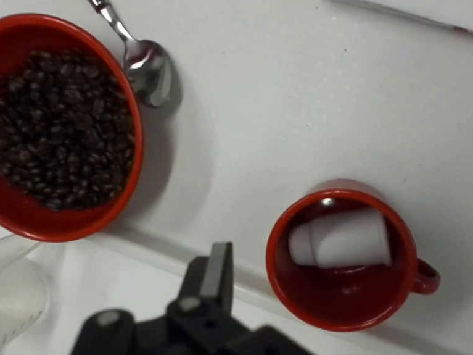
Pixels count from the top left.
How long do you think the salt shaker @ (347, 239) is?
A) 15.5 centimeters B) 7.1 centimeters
B) 7.1 centimeters
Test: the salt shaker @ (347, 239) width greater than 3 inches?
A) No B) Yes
A) No
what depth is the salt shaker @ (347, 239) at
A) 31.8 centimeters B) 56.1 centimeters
A) 31.8 centimeters
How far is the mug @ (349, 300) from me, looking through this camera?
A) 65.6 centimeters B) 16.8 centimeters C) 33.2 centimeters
C) 33.2 centimeters
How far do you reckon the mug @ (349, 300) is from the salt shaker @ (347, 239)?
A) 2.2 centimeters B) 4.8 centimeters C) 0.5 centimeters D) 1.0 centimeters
B) 4.8 centimeters
